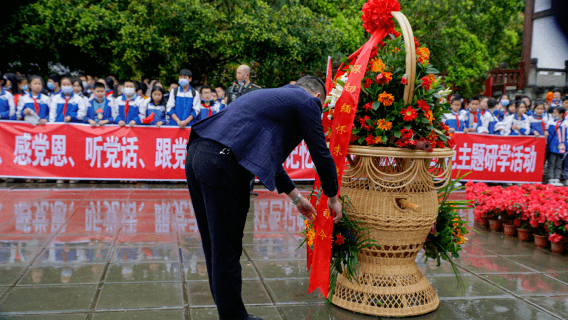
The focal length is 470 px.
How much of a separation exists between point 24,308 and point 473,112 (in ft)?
30.8

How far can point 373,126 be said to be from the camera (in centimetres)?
323

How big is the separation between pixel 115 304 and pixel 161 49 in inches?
330

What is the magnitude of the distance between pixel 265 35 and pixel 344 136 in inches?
311

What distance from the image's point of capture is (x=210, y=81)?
43.7 feet

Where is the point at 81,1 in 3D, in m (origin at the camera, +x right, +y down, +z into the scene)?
(-4.70, -3.67, 10.98)

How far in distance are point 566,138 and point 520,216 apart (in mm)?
5879

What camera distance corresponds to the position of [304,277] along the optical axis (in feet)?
13.0

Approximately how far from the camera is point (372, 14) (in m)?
3.35

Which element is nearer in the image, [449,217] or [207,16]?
[449,217]

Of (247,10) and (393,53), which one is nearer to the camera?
(393,53)

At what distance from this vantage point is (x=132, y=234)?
5.04 metres

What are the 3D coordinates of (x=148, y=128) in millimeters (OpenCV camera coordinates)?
(-2431, -560, 8469)

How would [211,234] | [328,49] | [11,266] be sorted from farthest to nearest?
1. [328,49]
2. [11,266]
3. [211,234]

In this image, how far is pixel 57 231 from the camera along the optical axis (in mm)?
5031

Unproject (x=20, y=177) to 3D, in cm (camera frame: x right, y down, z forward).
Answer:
(-450, 29, 809)

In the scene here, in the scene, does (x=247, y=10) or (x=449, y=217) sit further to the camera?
(x=247, y=10)

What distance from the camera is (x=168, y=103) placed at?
29.0 feet

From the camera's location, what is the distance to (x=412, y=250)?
11.0 feet

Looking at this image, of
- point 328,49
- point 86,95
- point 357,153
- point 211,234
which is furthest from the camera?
point 328,49

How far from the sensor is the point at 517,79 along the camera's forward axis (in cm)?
1989

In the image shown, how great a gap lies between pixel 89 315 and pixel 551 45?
20.1 meters

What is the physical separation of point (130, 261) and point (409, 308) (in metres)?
2.40
